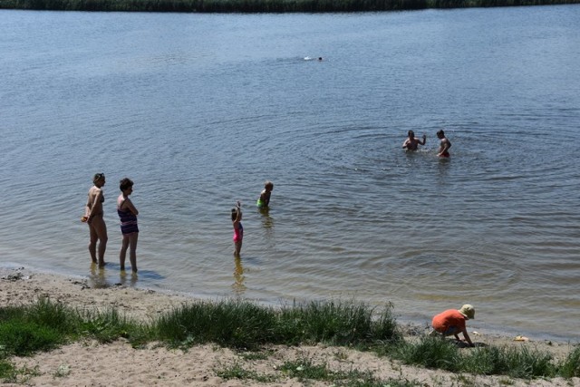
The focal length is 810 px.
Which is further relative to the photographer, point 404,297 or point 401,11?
point 401,11

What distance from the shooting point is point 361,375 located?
29.5ft

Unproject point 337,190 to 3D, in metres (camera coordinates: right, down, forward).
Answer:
(1.15, -0.07, 19.39)

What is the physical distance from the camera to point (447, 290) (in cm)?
1355

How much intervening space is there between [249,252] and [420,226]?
147 inches

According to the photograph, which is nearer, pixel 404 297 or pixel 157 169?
pixel 404 297

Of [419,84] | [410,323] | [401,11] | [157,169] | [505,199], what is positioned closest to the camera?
[410,323]

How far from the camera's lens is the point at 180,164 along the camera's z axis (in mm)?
22500

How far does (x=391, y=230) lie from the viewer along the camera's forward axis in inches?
654

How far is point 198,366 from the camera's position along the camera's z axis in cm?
926

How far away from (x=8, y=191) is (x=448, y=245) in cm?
1138

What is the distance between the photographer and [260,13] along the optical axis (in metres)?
68.4

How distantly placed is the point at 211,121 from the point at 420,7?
42.0 meters

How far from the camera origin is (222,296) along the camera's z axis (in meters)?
13.5

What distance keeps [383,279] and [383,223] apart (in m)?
3.07

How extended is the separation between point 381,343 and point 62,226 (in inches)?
381

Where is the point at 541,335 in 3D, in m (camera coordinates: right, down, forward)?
(3.64, 2.06, 11.67)

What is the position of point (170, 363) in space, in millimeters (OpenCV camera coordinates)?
(-1387, 1982, 9375)

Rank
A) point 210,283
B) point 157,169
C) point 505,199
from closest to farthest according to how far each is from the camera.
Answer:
1. point 210,283
2. point 505,199
3. point 157,169

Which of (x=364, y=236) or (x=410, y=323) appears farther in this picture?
(x=364, y=236)

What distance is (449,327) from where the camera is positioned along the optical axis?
429 inches

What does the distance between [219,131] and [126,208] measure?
491 inches

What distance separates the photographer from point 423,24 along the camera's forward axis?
56.1 meters
